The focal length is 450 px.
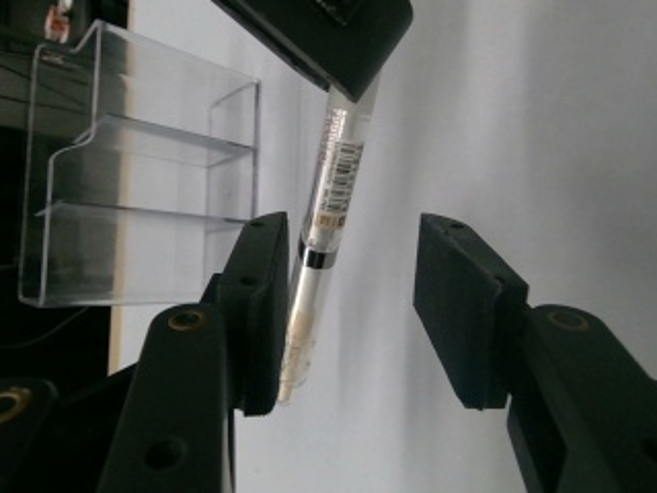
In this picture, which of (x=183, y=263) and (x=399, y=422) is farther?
(x=183, y=263)

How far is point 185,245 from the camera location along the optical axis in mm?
222

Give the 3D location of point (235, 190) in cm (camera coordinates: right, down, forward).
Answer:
(-5.1, -3.1, 24.2)

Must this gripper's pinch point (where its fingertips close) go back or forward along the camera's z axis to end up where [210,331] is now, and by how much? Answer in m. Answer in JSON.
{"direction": "back", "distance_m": 0.042}

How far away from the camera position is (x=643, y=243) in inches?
4.57

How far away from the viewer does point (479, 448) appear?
0.145m

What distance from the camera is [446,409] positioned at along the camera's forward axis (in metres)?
0.155

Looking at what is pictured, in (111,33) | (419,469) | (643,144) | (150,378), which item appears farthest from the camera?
(111,33)

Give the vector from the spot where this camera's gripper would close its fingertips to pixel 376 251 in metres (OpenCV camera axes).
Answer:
(0.011, 0.000, 0.070)

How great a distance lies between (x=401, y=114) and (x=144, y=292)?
0.141 metres

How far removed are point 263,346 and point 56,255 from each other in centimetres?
14.3

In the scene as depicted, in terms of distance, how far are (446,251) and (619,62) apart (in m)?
0.081

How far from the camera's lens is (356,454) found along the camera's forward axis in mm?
184

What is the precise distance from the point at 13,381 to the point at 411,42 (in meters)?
0.169

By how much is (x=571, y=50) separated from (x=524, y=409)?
11.2 centimetres

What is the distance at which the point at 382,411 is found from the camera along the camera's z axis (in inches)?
6.90

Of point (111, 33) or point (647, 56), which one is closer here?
point (647, 56)

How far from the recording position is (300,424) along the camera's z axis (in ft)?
0.691

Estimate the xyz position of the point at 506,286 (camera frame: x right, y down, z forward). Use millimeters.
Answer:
(30, 7, 75)

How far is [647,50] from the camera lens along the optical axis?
0.386 ft

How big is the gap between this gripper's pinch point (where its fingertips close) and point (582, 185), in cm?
6.8

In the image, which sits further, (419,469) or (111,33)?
(111,33)

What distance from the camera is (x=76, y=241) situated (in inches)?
7.33

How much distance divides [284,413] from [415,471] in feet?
0.256

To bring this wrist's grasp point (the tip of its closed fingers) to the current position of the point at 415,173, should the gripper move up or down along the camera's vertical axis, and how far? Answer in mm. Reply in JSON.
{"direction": "up", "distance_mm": 30}

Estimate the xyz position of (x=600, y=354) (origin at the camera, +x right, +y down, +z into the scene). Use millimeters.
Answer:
(39, 15, 63)

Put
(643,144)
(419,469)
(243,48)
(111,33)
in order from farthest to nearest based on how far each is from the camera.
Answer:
(243,48) > (111,33) > (419,469) > (643,144)
